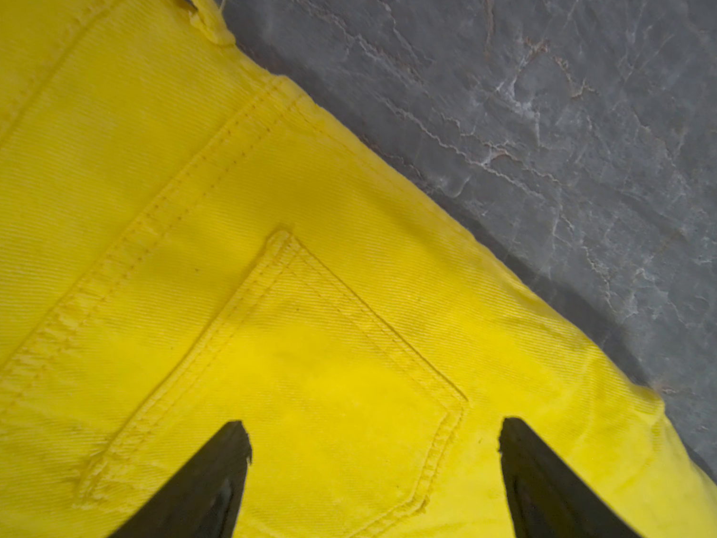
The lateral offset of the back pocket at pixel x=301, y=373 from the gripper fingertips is 2.8 cm left.
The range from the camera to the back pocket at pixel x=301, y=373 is 14.1 cm.
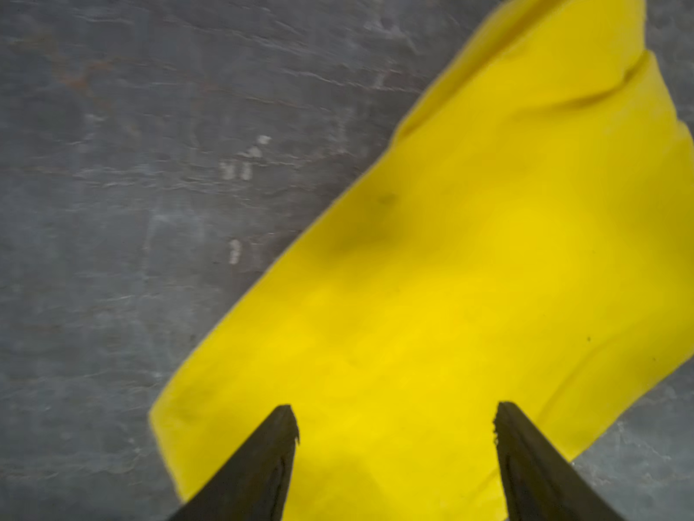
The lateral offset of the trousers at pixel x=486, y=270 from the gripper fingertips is 6.0 cm right.
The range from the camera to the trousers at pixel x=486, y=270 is 17.6 cm.
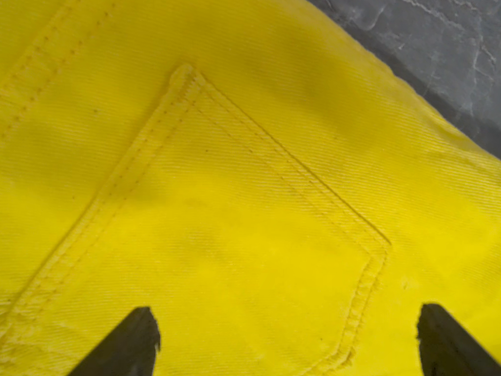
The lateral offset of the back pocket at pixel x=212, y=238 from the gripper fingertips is 2.7 cm left.
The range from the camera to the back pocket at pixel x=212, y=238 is 13.7 cm.
